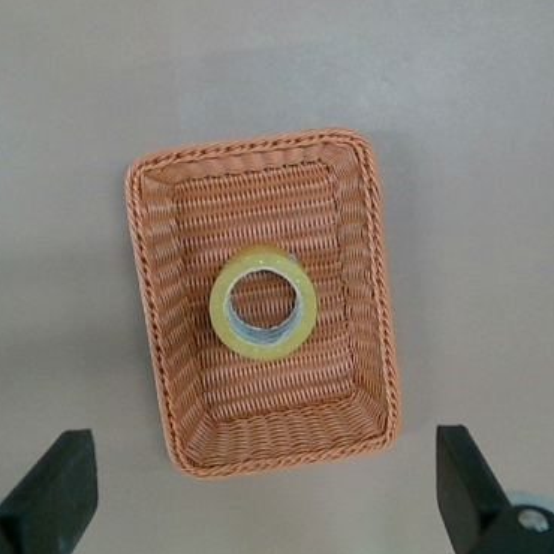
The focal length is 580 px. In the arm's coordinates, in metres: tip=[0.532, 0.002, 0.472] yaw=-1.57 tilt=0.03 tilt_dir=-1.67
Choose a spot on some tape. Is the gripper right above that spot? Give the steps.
Tape: pixel (259, 343)
Spot straight below the gripper: (276, 232)
Error right in the picture: about -0.019 m
Error up in the picture: about -0.113 m
Picture right, in the arm's axes = (cos(yaw), sin(yaw)) = (cos(-1.57), sin(-1.57)) = (0.001, -1.000)
Picture up, in the arm's axes = (-sin(yaw), cos(yaw)) = (1.000, 0.001)
Move = error right * picture right + error up * picture up = -0.019 * (0.001, -1.000) + (-0.113) * (1.000, 0.001) = (-0.113, 0.019) m
Goal = tip + move = (0.532, 0.002) + (-0.113, 0.019) = (0.419, 0.021) m
Length of the move = sqrt((-0.113)^2 + 0.019^2) = 0.115 m
Lined up (within 0.02 m)? 0.115 >= 0.02, so no
